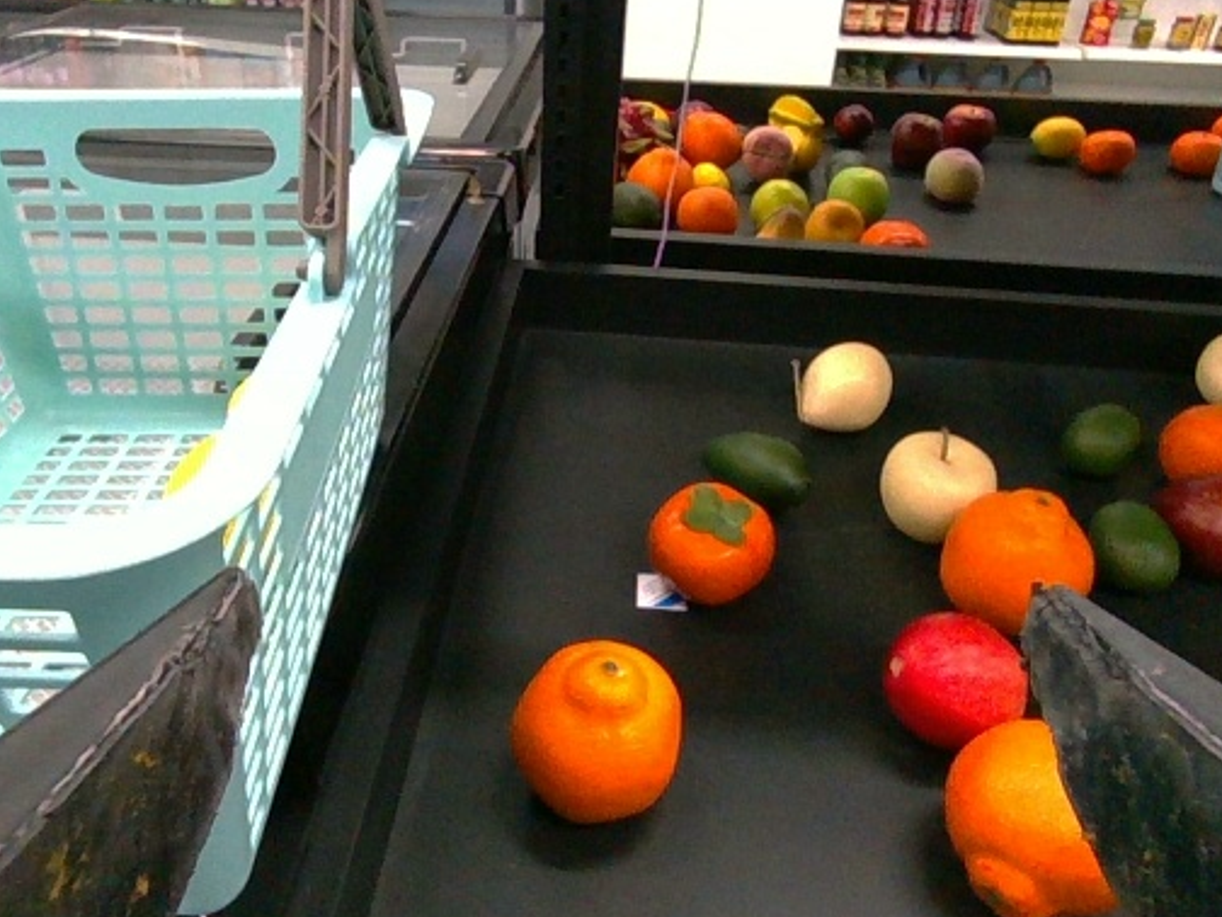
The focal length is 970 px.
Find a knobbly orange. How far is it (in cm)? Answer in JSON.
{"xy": [597, 726], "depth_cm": 49.1}
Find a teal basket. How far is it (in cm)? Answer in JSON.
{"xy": [25, 372], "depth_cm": 55.1}
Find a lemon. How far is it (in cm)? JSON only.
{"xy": [1058, 137], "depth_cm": 157.0}
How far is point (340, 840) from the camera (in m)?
0.431
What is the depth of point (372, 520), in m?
0.500
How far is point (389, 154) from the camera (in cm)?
37.3
